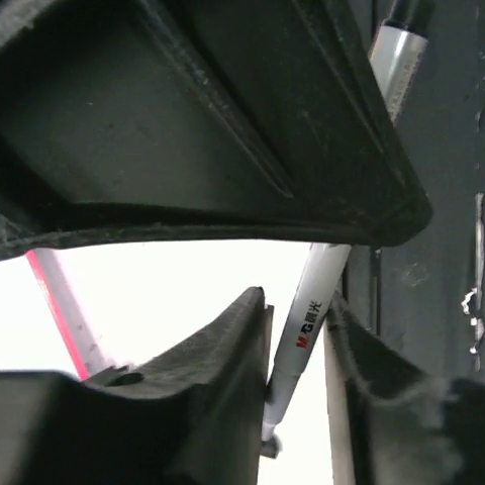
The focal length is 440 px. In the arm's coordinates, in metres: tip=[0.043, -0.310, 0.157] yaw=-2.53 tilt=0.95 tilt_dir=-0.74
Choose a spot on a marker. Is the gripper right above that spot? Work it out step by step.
Marker: pixel (398, 47)
Spot straight below the gripper: (369, 280)
Error right in the picture ≈ 0.041 m
Error up in the picture ≈ 0.057 m
Picture right, in the arm's axes = (cos(yaw), sin(yaw)) = (cos(-2.53), sin(-2.53)) = (-0.819, -0.574)
Picture up, in the arm's axes = (-sin(yaw), cos(yaw)) = (0.574, -0.819)
Move = error right × picture right + error up × picture up = 0.041 × (-0.819, -0.574) + 0.057 × (0.574, -0.819) = (-0.001, -0.070) m
Target = tip + move = (0.043, -0.310) + (-0.001, -0.070) = (0.042, -0.380) m
Distance to move = √((-0.001)² + (-0.070)²) = 0.070 m
Lined up (within 0.02 m)? 0.070 ≥ 0.02, so no
